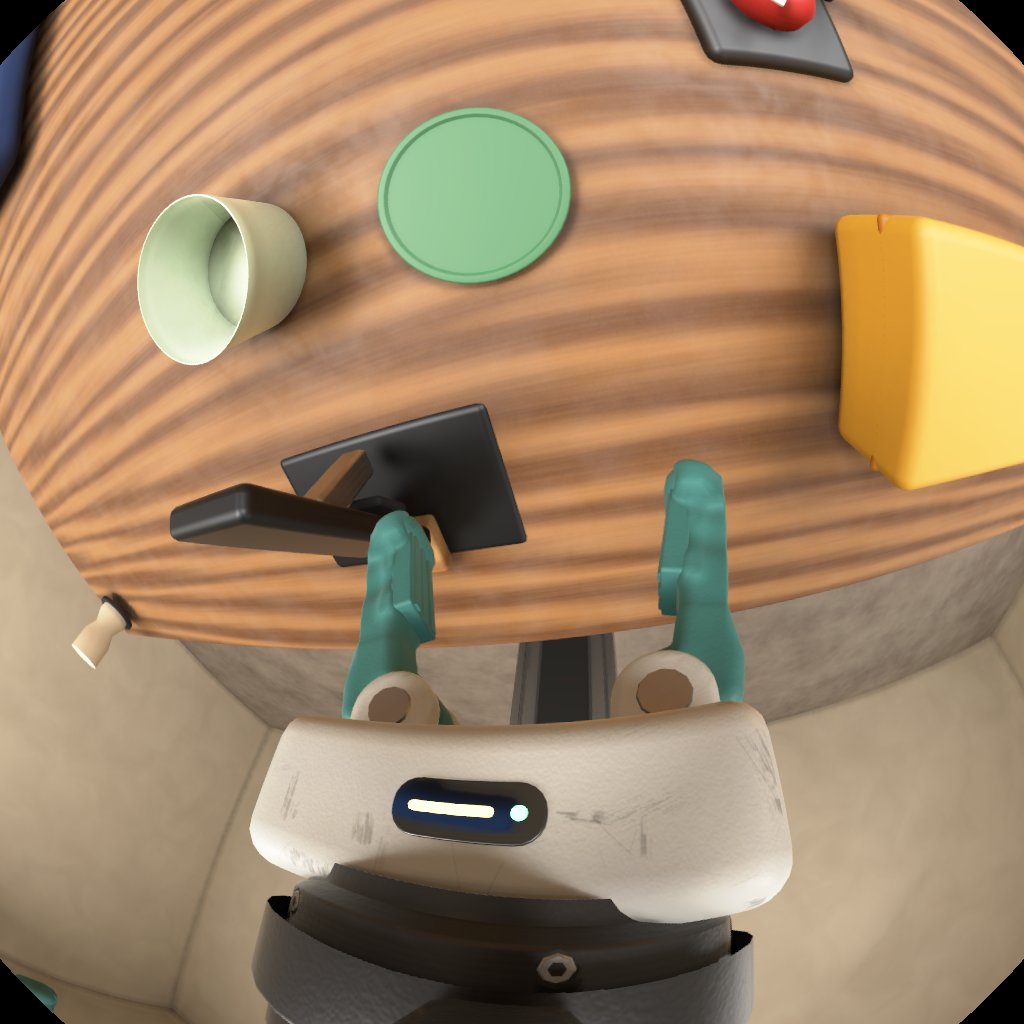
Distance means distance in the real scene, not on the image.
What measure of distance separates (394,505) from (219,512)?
0.501 ft

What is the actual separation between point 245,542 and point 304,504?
4.7 centimetres

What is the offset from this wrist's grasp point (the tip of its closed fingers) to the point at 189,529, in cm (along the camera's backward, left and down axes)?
(-2.5, 15.7, 0.7)

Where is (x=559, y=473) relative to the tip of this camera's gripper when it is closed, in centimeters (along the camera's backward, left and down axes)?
(-17.9, -2.6, -2.9)

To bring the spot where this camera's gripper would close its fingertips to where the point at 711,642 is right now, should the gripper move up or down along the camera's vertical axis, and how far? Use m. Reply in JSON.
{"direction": "down", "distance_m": 0.023}

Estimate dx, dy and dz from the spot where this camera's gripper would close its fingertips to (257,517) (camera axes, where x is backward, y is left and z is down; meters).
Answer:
(-0.022, 0.113, 0.002)

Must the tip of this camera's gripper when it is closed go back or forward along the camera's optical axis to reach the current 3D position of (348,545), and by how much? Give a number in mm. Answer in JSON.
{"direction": "forward", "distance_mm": 113}

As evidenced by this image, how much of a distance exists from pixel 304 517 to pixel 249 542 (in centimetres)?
4.4

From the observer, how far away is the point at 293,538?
188 mm

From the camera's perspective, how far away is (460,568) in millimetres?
367

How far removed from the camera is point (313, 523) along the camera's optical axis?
0.589 feet

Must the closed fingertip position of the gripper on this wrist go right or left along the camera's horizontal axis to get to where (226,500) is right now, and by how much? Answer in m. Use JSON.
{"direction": "left", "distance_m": 0.126}

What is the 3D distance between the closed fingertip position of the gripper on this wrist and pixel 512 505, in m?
0.197

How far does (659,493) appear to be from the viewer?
30.1cm

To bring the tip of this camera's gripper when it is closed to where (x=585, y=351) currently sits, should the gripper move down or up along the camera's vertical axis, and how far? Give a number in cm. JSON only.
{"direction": "up", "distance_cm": 10.4}

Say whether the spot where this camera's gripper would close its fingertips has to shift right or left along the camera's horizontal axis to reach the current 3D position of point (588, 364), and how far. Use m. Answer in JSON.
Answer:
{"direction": "right", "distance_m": 0.041}

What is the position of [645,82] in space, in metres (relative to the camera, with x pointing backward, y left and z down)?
(-0.138, -0.080, -0.257)

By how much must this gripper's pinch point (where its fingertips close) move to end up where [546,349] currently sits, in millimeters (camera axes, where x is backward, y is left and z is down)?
(-127, -13, -106)

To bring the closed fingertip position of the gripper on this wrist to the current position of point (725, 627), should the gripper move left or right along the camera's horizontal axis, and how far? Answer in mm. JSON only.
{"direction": "right", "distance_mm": 30}

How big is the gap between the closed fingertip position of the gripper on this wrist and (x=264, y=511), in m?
0.114
